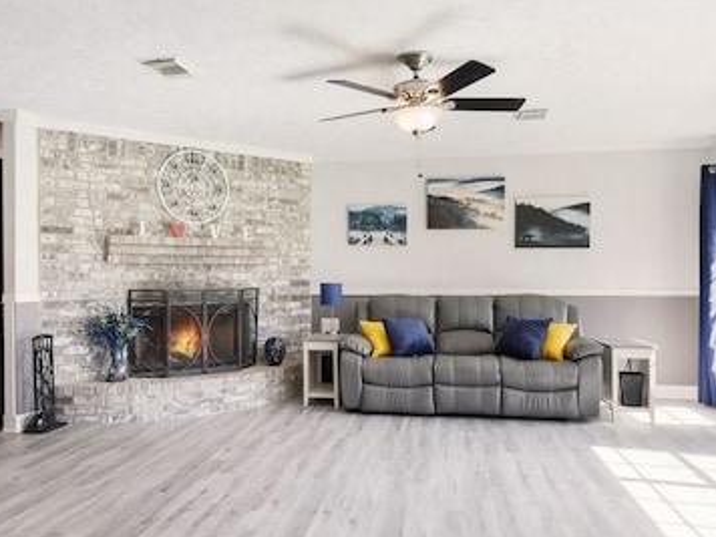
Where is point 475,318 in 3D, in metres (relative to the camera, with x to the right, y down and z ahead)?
(1.15, 0.50, 6.12)

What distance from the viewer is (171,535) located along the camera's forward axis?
2.88m

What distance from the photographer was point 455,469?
396 cm

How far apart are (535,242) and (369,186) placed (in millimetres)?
1892

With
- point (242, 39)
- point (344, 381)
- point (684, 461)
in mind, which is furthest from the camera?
point (344, 381)

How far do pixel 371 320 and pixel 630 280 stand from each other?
8.82 ft

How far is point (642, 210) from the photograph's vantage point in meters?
6.38

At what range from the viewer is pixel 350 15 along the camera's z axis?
302cm

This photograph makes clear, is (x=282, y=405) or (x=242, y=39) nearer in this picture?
(x=242, y=39)

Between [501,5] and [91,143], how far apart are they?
12.6 ft

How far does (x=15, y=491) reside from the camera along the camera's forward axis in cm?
344

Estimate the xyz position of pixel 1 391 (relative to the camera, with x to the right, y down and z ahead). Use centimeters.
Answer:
(-300, 103, 500)

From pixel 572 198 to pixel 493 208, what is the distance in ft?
2.62

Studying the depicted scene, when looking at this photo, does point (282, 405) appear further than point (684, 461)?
Yes

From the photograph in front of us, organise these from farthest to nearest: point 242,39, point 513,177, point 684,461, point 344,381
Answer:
point 513,177
point 344,381
point 684,461
point 242,39

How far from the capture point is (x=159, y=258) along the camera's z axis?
573 centimetres

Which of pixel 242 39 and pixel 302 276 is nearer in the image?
pixel 242 39

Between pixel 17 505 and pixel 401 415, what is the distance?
10.4 feet

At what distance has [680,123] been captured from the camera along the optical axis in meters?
5.52

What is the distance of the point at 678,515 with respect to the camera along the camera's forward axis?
3239 millimetres

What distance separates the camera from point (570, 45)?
11.6 feet

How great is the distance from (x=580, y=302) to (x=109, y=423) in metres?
4.69

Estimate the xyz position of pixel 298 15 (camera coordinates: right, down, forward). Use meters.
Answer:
(-0.30, -1.26, 3.03)
